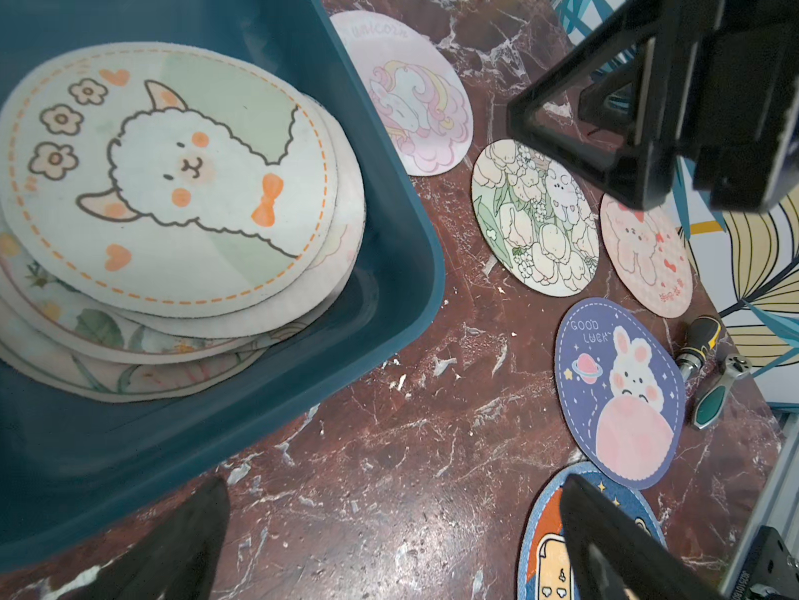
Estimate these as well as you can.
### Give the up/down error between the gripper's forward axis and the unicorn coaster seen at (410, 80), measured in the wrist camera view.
0.12 m up.

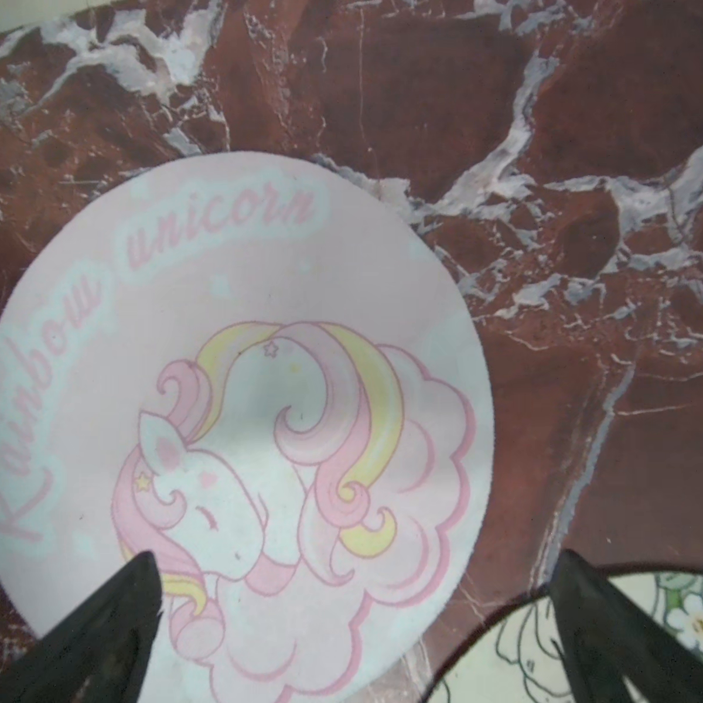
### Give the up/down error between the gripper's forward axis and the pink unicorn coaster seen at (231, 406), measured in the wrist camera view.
0.01 m up.

